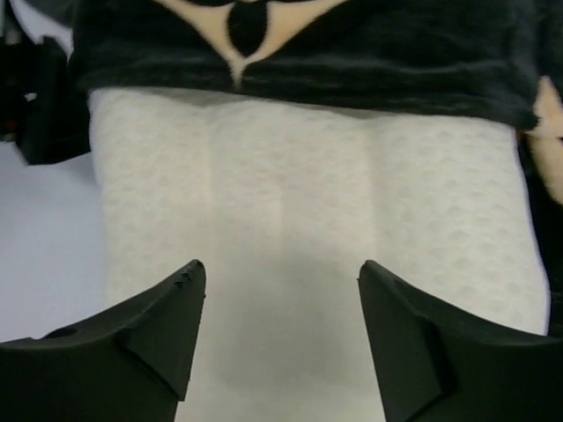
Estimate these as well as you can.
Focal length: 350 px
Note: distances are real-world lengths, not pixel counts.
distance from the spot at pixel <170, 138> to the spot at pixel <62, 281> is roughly 24.3 cm
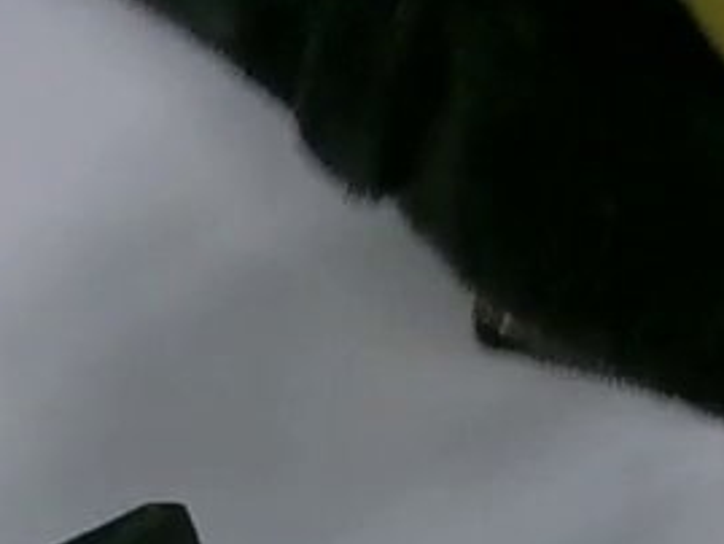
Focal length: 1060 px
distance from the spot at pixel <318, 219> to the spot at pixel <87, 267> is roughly 5.2 cm
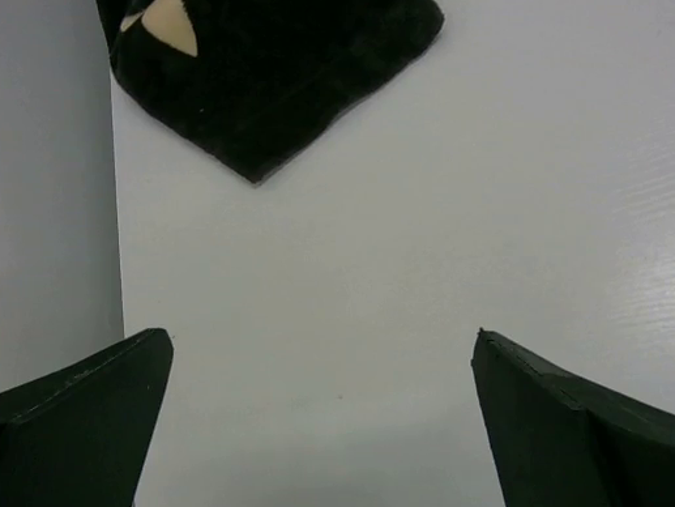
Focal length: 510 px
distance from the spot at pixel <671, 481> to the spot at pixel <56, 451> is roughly 9.8 cm
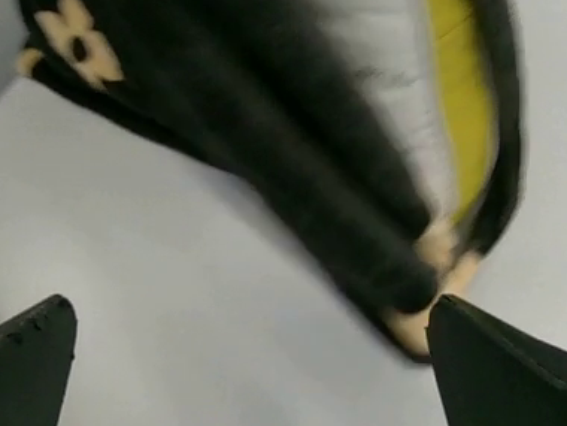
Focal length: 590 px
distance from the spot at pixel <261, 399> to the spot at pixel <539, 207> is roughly 25.5 cm
